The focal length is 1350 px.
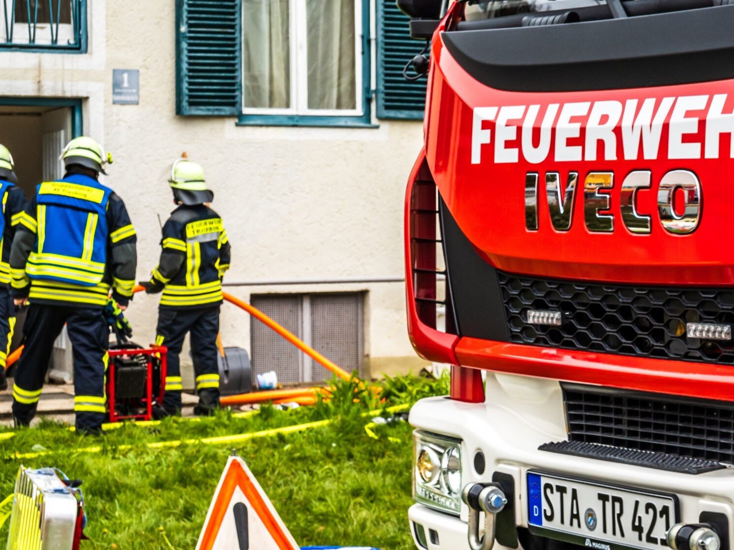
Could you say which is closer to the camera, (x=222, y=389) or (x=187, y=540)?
(x=187, y=540)

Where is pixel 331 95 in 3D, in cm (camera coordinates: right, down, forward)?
(-34, -175, 1317)

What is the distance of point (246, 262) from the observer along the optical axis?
41.4 ft

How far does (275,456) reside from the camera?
8.50m

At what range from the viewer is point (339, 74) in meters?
13.2

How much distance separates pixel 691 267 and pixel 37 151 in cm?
1206

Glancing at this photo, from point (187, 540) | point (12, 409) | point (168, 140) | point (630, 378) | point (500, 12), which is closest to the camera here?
point (630, 378)

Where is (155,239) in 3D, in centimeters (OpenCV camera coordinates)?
(-192, -32, 1234)

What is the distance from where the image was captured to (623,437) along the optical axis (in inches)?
135

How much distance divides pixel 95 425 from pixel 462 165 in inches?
259

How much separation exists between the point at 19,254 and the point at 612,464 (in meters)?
7.41

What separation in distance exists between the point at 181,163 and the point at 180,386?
5.76 ft

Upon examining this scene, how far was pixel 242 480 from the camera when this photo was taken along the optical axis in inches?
215

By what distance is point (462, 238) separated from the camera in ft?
12.6

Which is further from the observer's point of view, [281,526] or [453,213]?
[281,526]

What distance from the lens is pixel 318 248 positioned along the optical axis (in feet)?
42.3

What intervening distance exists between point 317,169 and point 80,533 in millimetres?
7637

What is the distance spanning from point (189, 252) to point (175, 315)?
0.53 metres

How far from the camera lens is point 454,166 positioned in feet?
12.3

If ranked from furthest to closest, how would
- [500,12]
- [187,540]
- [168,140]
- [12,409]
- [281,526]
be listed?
[168,140] → [12,409] → [187,540] → [281,526] → [500,12]

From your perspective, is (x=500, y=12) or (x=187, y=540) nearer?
(x=500, y=12)

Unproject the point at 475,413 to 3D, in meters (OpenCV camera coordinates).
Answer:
(0.31, 0.39, 3.79)

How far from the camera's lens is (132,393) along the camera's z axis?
33.9 feet
